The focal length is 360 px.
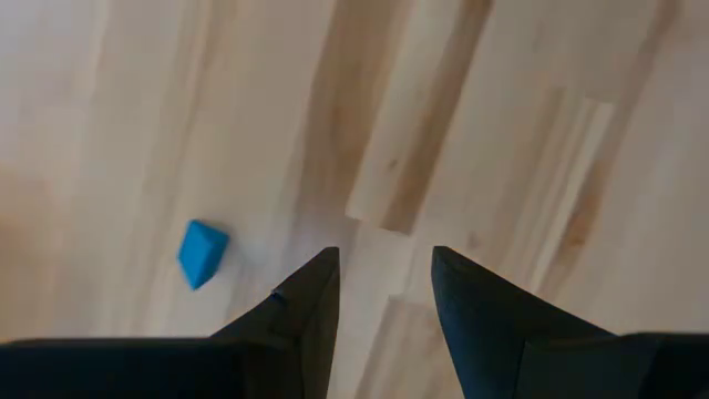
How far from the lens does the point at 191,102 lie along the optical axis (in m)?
0.225

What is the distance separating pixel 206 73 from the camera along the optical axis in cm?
22.3

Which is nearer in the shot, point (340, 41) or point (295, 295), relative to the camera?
point (295, 295)

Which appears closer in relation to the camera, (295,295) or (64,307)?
(295,295)

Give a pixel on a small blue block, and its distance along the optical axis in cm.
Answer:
(202, 254), 21.3 cm

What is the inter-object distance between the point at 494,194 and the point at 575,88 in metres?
0.078

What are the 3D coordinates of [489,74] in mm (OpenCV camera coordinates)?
(79, -76, 214)

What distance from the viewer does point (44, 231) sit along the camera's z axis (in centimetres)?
24.2

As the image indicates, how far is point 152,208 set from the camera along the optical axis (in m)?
0.236

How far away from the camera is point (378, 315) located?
0.238 m

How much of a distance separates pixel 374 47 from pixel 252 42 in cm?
7.5

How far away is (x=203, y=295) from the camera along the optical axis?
0.795 feet

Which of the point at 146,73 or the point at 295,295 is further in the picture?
the point at 146,73

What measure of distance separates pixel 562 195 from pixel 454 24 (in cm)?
12.3

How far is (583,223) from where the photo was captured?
22.2 centimetres

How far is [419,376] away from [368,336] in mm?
45

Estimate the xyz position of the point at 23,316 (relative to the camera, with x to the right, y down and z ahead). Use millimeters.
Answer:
(-236, 80, 252)

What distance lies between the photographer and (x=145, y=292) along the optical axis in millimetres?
244
